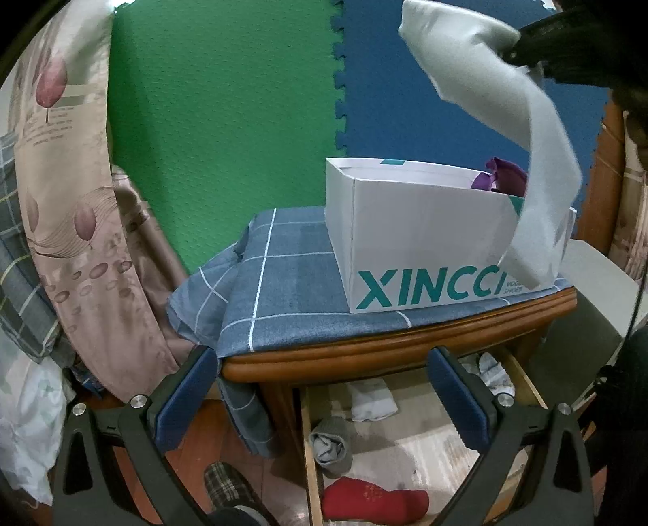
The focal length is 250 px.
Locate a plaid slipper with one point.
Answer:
(227, 485)

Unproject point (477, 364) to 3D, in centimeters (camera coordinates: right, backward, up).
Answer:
(26.1, -33.9, -14.8)

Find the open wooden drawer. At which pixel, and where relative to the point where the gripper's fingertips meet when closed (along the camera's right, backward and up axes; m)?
[309,457], offset (-0.014, -0.096, -0.171)

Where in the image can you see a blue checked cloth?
[279, 278]

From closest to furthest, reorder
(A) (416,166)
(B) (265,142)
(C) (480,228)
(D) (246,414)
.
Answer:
(C) (480,228)
(D) (246,414)
(A) (416,166)
(B) (265,142)

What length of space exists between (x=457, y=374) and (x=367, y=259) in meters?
0.117

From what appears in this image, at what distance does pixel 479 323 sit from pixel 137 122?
790mm

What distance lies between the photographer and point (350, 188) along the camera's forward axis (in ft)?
0.531

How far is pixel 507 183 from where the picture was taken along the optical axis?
8.45 inches

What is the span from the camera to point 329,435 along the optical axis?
244 millimetres

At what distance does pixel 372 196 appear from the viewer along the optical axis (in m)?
0.160

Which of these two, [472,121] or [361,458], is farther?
[472,121]

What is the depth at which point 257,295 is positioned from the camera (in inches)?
9.26

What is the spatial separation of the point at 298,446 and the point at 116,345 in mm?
445

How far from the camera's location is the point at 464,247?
18.3cm

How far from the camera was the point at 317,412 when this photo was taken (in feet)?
1.122

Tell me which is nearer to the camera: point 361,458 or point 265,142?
point 361,458

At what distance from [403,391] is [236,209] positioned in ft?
1.720

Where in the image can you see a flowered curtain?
[68,202]

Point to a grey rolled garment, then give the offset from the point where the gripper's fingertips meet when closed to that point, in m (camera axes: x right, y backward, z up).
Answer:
[333,445], offset (0.013, -0.107, -0.160)

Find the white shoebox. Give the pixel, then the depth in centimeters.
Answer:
(420, 243), 18.0 centimeters

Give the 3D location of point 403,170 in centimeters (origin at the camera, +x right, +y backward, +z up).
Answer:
(12.7, -34.9, 16.3)

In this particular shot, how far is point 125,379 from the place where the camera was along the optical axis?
1.352ft
